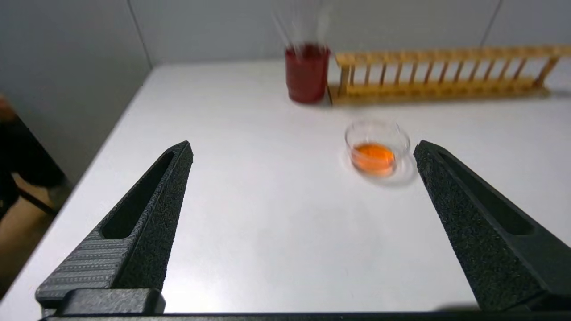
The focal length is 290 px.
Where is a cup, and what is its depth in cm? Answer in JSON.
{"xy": [306, 72], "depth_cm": 49.5}
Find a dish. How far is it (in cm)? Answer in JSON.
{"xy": [377, 147], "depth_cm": 43.6}
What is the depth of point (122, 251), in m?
0.071
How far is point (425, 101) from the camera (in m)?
0.528
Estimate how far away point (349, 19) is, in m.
0.641
